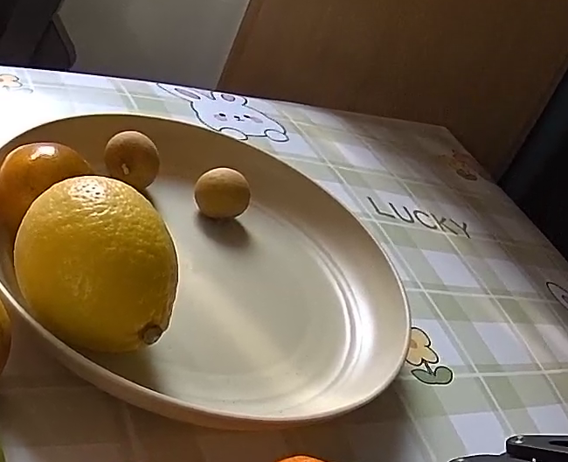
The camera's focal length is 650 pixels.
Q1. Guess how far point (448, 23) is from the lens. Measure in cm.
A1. 60

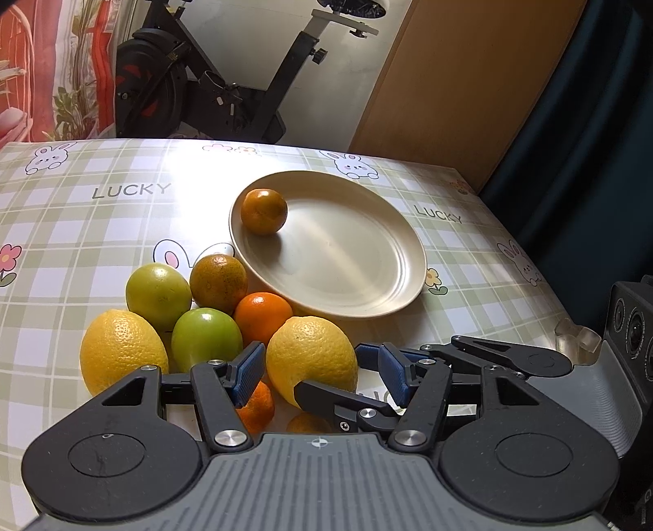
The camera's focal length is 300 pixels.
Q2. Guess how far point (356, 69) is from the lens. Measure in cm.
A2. 102

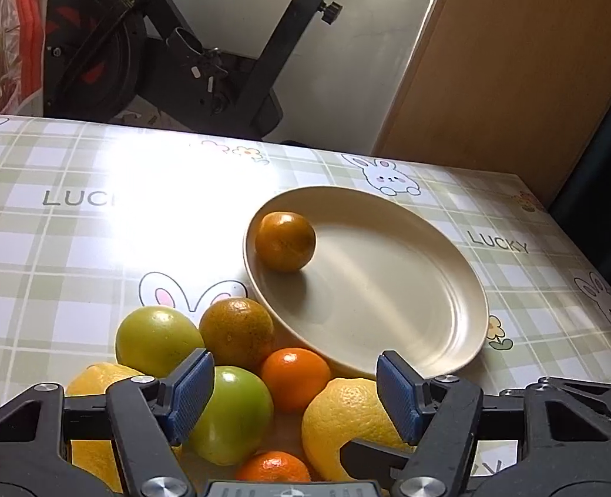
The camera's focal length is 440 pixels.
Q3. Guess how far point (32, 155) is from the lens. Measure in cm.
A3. 33

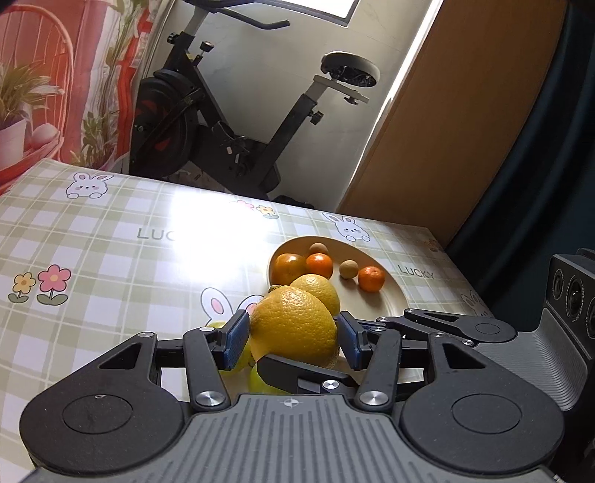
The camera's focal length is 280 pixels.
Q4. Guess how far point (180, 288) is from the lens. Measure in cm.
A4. 27

